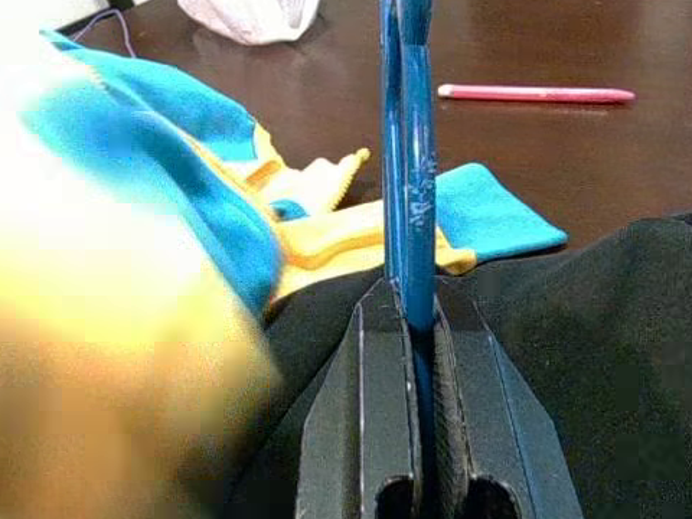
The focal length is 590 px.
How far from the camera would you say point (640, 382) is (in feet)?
0.472

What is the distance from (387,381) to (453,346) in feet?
0.037

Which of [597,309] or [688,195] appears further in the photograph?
[688,195]

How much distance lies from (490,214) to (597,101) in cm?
15.1

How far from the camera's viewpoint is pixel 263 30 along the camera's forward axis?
583mm

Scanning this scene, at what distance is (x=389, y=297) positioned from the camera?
0.094m

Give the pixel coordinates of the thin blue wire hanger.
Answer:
(407, 98)

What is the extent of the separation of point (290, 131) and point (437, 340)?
1.246 feet

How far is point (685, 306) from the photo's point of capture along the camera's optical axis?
5.76 inches

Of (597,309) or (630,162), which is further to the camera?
(630,162)

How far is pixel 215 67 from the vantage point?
0.589m

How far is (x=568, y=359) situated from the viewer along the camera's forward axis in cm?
16.0

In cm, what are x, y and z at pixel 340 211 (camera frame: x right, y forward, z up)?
(-0.3, 35.1, 3.0)

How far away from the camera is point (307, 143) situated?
1.396 feet

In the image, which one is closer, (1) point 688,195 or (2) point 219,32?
(1) point 688,195

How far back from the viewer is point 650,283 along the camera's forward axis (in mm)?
155

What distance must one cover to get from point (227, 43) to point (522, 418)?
0.633 m

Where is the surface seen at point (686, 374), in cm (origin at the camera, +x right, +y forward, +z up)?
(8.1, 13.8, -2.7)
